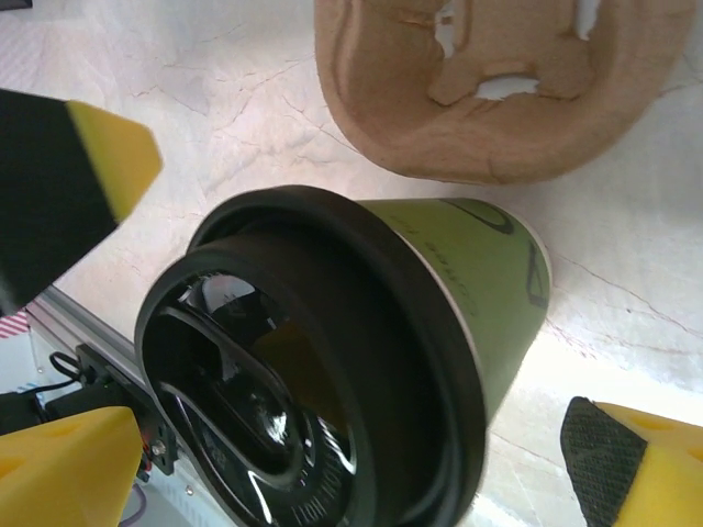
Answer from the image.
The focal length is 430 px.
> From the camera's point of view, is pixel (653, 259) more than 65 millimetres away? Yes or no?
yes
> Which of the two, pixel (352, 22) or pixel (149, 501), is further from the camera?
pixel (149, 501)
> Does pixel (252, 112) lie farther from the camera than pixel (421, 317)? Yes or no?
yes
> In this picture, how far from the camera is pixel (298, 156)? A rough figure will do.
approximately 229 millimetres
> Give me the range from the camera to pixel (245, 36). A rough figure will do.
approximately 234 millimetres
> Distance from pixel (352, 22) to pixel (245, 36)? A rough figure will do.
approximately 116 millimetres
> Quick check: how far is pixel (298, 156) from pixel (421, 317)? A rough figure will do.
approximately 172 millimetres
